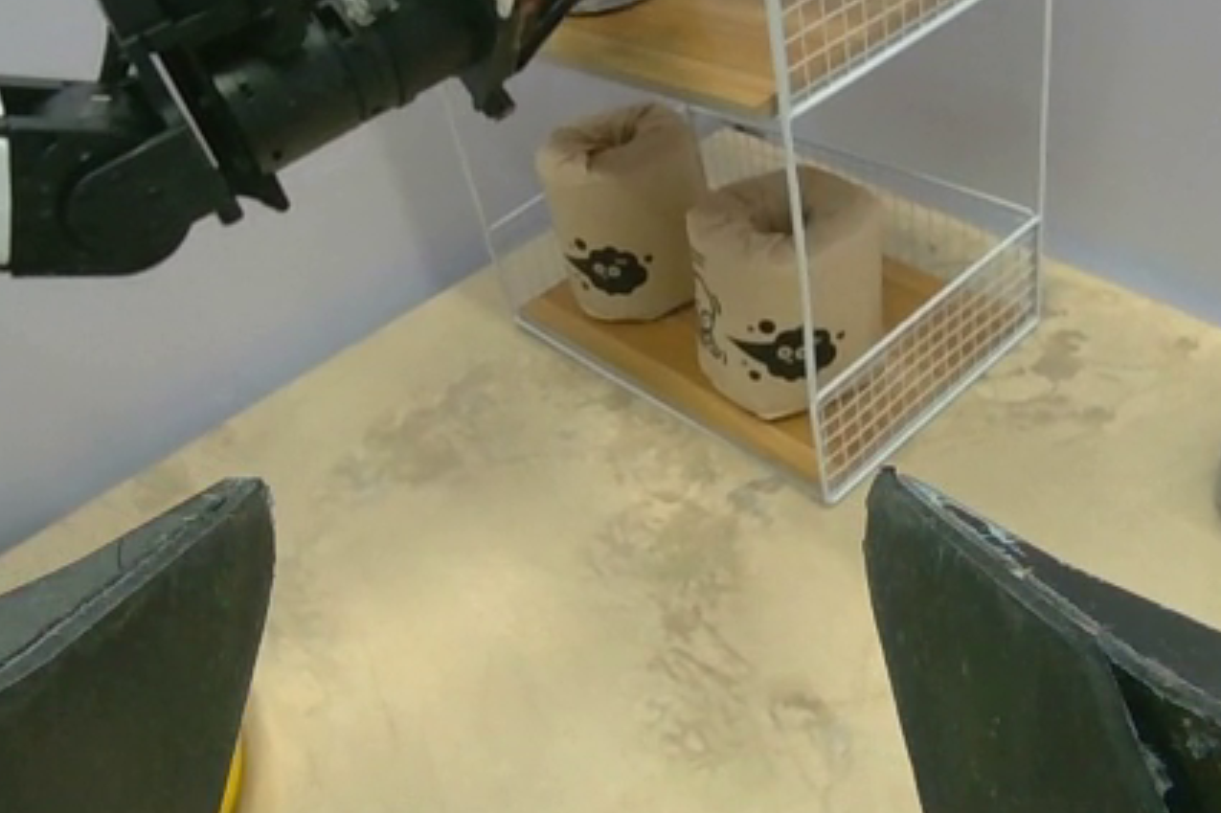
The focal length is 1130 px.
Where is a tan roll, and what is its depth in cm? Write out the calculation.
Pixel: (619, 173)
Edges: (603, 115), (662, 313)
Size in the image = sqrt((662 - 603)^2 + (313 - 115)^2) = 207 px
Real size: about 14.0 cm
Depth = focal length * real size / size in the image = 1130 * 14.0 / 207 = 76.4 cm
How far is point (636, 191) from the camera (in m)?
0.716
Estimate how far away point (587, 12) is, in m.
0.604
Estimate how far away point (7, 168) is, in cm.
38.8
